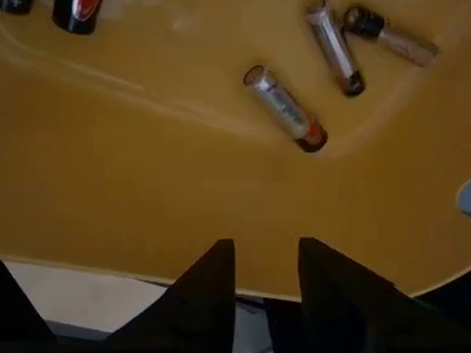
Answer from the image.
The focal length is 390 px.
How far off is the yellow bin at x=79, y=139 from the hand's fingertips? Use centimetres. Reply in plain English.
Answer:
The distance separating the yellow bin at x=79, y=139 from the fingertips is 8.5 cm.
